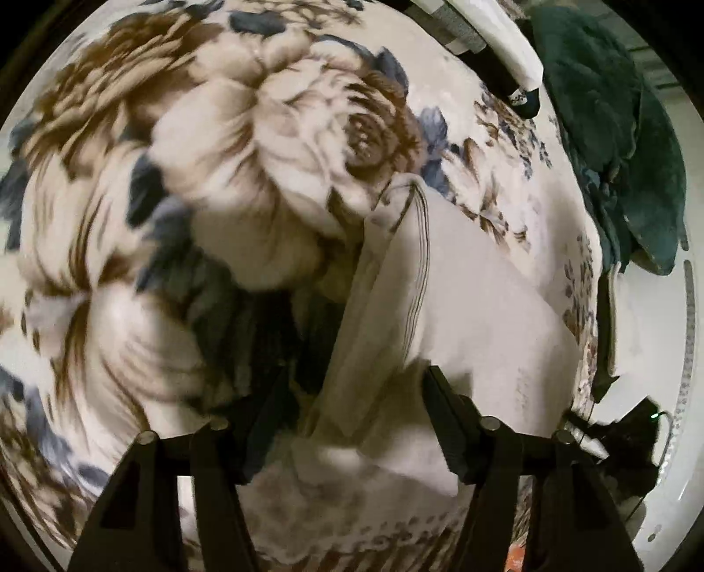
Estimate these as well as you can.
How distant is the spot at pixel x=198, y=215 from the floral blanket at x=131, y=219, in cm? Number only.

3.6

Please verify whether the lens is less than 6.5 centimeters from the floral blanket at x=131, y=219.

no

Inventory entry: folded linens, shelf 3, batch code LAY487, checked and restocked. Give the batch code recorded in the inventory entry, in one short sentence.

The batch code is LAY487.

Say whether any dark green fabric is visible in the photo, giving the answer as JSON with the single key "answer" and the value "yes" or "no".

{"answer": "yes"}

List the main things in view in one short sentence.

In view are a floral blanket, a folded pale cloth, dark green fabric, and black gripper fingers.

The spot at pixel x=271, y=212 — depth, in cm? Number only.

12.9

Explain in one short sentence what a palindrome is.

A palindrome is a word or phrase that reads the same forwards and backwards.

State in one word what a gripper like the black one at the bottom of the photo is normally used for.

Grasping

